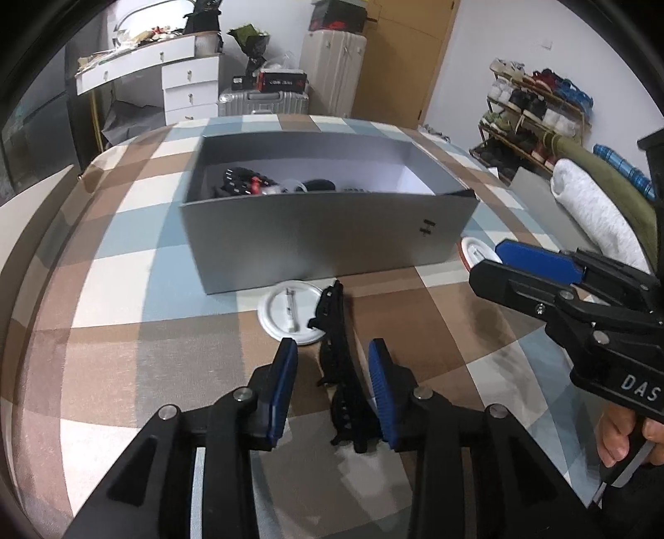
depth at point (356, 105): 69.3 inches.
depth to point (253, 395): 3.0 inches.
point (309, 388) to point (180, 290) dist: 4.0 inches.
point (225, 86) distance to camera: 44.5 inches.
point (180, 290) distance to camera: 5.6 inches.
